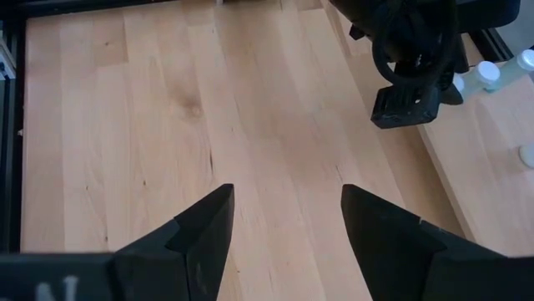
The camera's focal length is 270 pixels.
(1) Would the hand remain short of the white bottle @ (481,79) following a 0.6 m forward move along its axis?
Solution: nope
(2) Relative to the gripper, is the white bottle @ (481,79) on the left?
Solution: nope
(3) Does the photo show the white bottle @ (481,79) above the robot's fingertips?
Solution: yep
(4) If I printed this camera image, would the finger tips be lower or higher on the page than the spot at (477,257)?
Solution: higher
